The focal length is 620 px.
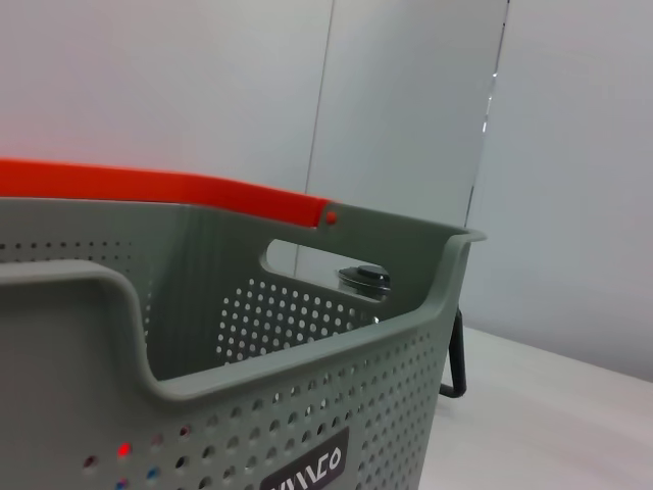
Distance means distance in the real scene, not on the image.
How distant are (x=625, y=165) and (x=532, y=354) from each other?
0.923 ft

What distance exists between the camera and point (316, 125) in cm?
62.7

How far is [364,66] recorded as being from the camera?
66.7cm

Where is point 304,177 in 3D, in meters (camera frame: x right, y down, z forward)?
(-0.016, -0.073, 0.630)

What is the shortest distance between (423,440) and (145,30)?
0.337 metres

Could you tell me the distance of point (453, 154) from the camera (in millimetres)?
877

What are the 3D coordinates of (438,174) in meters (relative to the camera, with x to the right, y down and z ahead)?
(0.162, -0.104, 0.854)

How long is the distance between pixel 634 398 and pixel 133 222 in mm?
601

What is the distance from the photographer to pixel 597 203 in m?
0.858

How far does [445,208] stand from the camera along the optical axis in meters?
0.895

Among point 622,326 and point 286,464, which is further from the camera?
point 622,326

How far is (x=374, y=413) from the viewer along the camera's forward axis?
28.4cm

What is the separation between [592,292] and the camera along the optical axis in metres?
0.870

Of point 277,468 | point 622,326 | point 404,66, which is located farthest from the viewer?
point 622,326

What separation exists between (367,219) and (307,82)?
0.743ft

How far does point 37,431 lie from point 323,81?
52.4cm

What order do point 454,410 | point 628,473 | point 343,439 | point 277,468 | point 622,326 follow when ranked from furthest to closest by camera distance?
point 622,326 → point 454,410 → point 628,473 → point 343,439 → point 277,468

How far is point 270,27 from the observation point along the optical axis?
1.789 ft

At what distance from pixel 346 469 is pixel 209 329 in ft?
0.812

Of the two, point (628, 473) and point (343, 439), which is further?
point (628, 473)

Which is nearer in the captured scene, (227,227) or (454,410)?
(227,227)

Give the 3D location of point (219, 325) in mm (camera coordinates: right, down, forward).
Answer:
(-79, 60, 494)

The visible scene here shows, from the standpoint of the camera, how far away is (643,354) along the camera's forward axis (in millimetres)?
842
